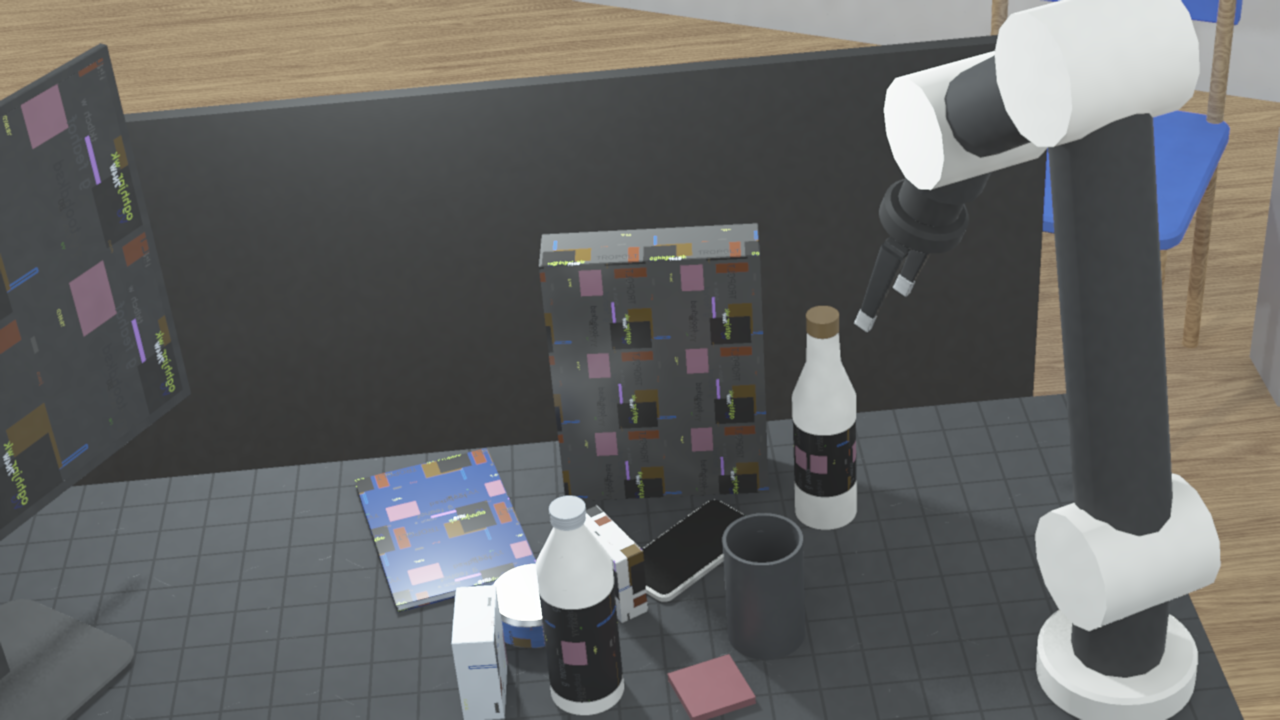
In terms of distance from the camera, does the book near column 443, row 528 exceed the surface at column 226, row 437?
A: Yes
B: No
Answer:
B: No
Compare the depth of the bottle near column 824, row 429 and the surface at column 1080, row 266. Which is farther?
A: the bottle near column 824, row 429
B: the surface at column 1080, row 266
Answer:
A: the bottle near column 824, row 429
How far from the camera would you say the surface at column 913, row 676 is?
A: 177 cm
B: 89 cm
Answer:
A: 177 cm
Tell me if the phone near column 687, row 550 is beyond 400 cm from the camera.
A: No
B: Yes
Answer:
A: No
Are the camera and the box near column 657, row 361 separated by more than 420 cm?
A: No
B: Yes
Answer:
A: No
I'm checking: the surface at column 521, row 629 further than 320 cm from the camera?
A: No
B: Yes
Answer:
A: No
